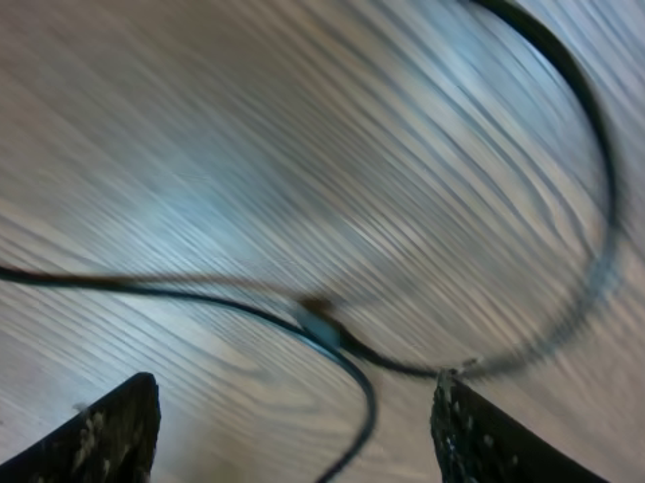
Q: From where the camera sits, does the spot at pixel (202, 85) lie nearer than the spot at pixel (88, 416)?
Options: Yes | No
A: No
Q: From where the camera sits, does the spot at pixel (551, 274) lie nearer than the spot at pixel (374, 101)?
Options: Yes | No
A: No
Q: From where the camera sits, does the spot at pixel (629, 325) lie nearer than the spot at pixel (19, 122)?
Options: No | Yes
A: No
